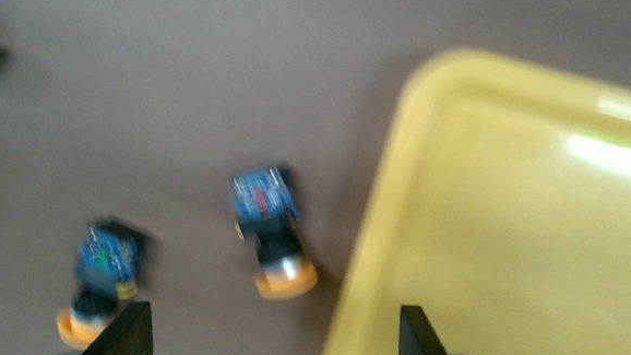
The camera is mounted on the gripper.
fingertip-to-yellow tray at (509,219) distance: 17.1 cm
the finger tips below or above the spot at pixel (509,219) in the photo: below
